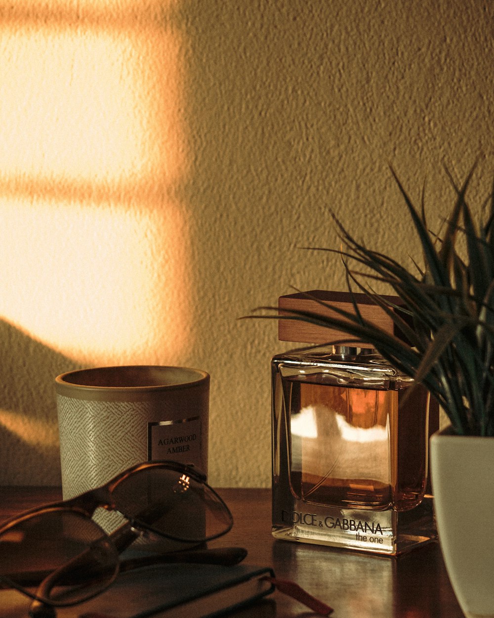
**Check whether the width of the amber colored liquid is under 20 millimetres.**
No.

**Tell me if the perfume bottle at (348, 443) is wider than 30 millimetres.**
Yes.

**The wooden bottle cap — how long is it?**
54 millimetres.

